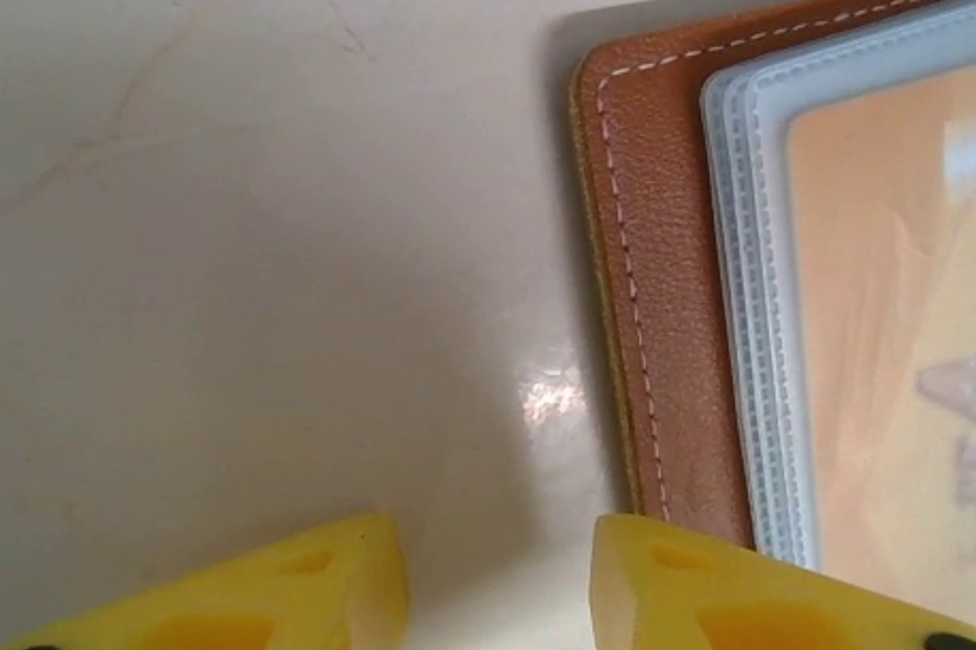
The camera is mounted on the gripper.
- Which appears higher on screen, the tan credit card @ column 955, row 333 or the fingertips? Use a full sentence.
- In the camera image, the tan credit card @ column 955, row 333 appears higher than the fingertips.
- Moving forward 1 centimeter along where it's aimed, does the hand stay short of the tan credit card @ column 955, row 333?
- yes
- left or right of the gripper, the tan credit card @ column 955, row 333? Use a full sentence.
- To center on the tan credit card @ column 955, row 333, the arm must translate right.
